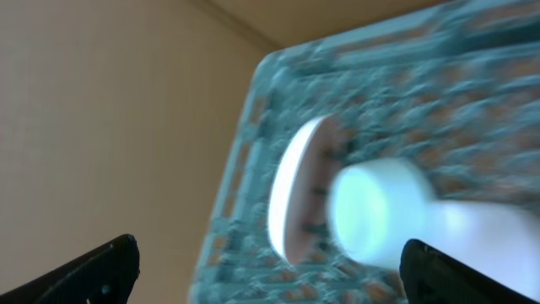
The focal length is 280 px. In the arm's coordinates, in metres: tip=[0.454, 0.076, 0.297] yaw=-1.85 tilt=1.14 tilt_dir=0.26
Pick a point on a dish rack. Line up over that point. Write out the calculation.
Dish rack: pixel (424, 78)
Going straight down, the gripper lands at: (484, 271)
Gap right in the image ~ 0.001 m
Gap up in the image ~ 0.228 m
Image right, in the arm's axes = (cos(yaw), sin(yaw)) = (cos(-1.85), sin(-1.85)) = (-0.276, -0.961)
Image up, in the arm's axes = (-sin(yaw), cos(yaw)) = (0.961, -0.276)
Move = gap right * image right + gap up * image up = 0.001 * (-0.276, -0.961) + 0.228 * (0.961, -0.276) = (0.219, -0.064) m
Goal = tip + move = (0.454, 0.076) + (0.219, -0.064) = (0.673, 0.012) m
Distance to move = sqrt(0.219**2 + (-0.064)**2) = 0.228 m
Lined up to begin with (within 0.02 m)? 0.228 >= 0.02, so no
